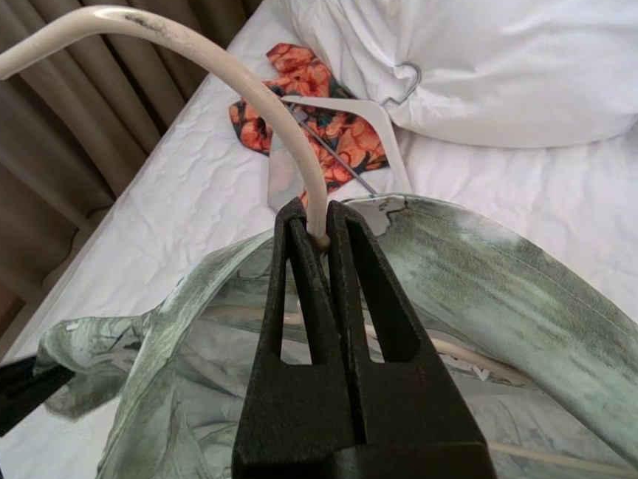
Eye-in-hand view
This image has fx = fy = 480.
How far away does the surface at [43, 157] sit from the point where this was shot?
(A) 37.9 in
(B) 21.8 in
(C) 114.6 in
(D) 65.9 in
D
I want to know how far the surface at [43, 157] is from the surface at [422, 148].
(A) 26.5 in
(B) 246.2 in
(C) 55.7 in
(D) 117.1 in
C
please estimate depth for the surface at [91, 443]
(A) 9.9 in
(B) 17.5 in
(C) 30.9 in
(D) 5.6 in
C
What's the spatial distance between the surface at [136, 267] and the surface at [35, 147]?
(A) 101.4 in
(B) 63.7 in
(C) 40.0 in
C
